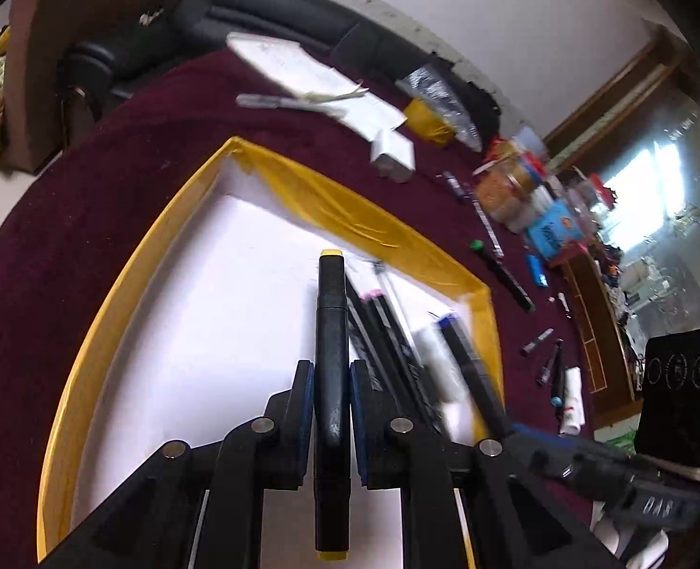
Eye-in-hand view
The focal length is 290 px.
sensor-to-pixel (532, 143) distance ... 47 centimeters
camera-to-yellow-rimmed box near (127, 287) distance ... 9 centimeters
pixel (133, 384) z distance from camera ... 10 centimeters
